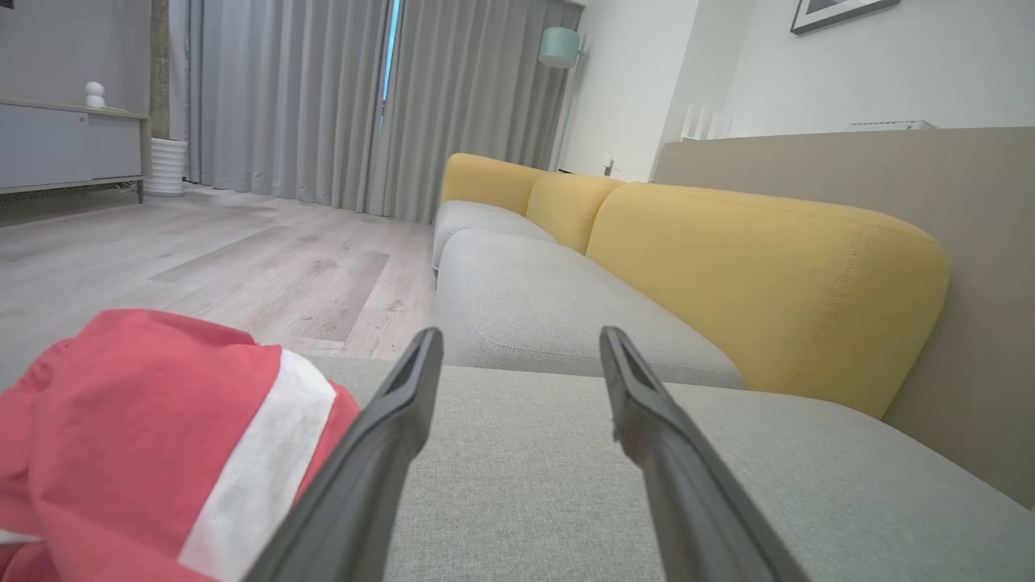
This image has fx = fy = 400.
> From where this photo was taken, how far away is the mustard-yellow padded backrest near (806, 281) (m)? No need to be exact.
0.72 m from the camera.
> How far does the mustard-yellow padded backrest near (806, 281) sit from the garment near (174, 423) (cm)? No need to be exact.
89 cm
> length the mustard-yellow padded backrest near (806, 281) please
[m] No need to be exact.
It's 1.10 m long.
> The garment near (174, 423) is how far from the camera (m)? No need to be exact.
Estimated at 0.16 m.
